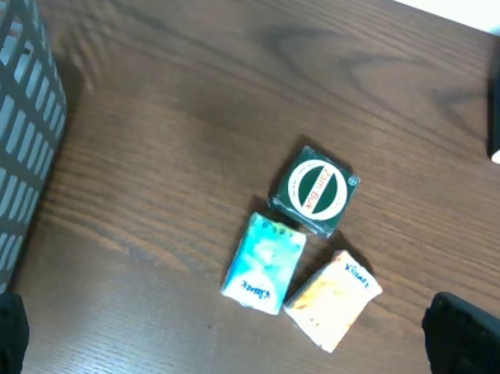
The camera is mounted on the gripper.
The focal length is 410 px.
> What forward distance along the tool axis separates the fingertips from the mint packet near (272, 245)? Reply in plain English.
Ignoring sideways offset, the mint packet near (272, 245) is ahead of the fingertips along the gripper's pointing direction by 22.0 centimeters.
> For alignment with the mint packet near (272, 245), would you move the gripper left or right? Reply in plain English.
From the hand's current position, the mint packet near (272, 245) is to the right.
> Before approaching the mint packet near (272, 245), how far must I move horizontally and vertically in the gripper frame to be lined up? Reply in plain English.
In gripper coordinates, pointing the fingers straight at the mint packet near (272, 245) calls for a shift of 4.3 centimeters to the right and 14.1 centimeters down.
